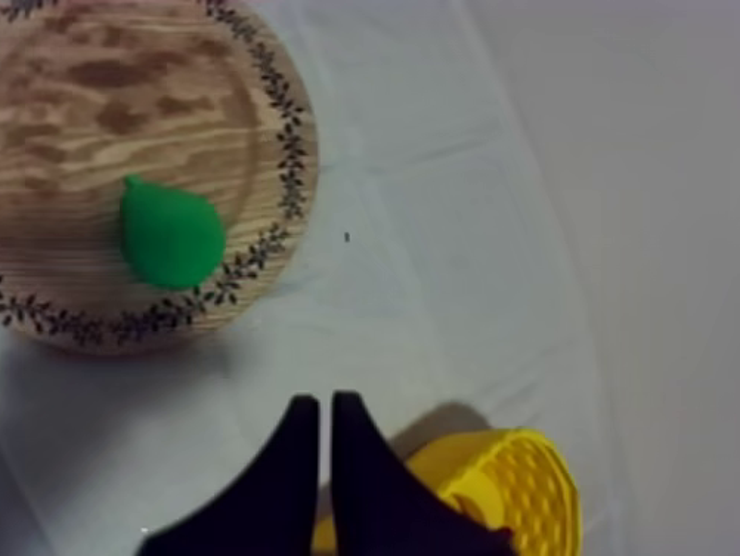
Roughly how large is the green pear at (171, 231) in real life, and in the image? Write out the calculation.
Actual size ≈ 6.1 cm
Edge pixels: (161, 285), (180, 189)
Size in pixels = sqrt((180 - 161)^2 + (285 - 189)^2) = 98 px
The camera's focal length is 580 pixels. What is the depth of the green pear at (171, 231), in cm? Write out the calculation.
Depth = focal length * actual size / size in pixels = 580 * 6.1 / 98 = 36.1 cm
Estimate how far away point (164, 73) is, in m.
0.39
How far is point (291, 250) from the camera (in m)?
0.42
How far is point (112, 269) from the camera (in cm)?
36.2
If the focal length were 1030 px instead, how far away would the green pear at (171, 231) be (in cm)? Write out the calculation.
Depth = focal length * actual size / size in pixels = 1030 * 6.1 / 98 = 64.1 cm
